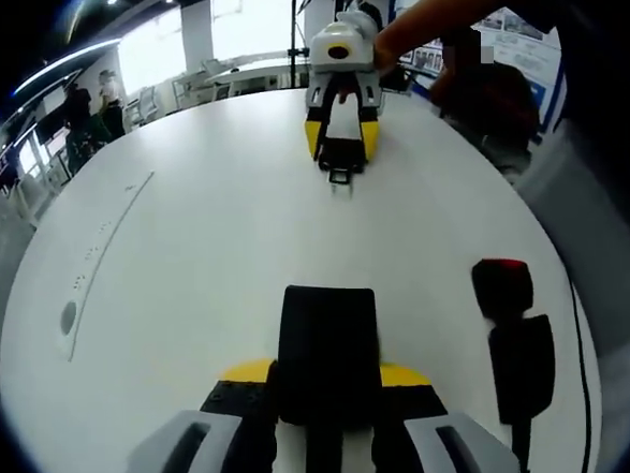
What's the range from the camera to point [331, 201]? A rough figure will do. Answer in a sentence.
Seen from the camera, point [331, 201] lies at a depth of 9 in.
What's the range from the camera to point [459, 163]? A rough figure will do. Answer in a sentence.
Seen from the camera, point [459, 163] lies at a depth of 11 in.
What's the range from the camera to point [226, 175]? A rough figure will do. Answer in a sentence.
Seen from the camera, point [226, 175] lies at a depth of 10 in.
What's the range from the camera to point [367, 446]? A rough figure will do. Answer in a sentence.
Seen from the camera, point [367, 446] lies at a depth of 3 in.
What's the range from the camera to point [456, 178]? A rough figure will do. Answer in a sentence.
Seen from the camera, point [456, 178] lies at a depth of 10 in.
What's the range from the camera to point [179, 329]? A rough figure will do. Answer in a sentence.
Seen from the camera, point [179, 329] lies at a depth of 5 in.
